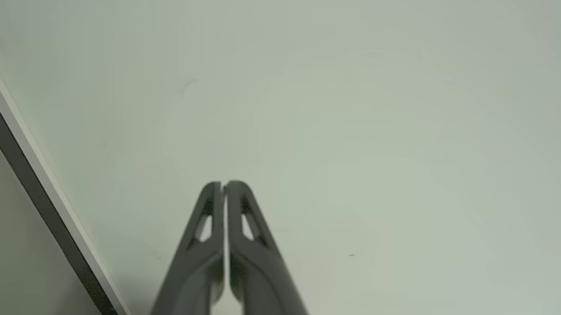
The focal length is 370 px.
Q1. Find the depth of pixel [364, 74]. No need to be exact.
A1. 57 centimeters

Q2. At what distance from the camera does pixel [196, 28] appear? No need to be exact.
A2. 52 centimeters

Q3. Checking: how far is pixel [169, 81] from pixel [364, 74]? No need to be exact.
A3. 29 centimeters

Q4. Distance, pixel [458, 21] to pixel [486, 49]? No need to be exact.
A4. 6 centimeters

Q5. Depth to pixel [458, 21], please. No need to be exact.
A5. 54 centimeters

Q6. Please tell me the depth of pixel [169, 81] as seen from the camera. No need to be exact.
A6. 55 centimeters

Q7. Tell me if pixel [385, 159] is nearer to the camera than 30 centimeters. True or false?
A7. false

